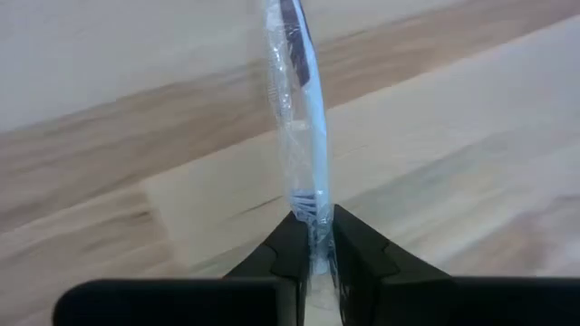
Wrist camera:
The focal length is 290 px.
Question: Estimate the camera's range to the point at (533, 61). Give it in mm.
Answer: 152 mm

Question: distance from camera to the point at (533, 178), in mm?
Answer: 160 mm

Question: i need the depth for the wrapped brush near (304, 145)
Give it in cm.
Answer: 9.5 cm

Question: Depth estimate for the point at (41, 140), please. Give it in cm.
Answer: 11.2 cm

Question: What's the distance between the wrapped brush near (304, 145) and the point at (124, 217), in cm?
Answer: 8.3 cm

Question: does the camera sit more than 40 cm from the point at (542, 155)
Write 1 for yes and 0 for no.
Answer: 0

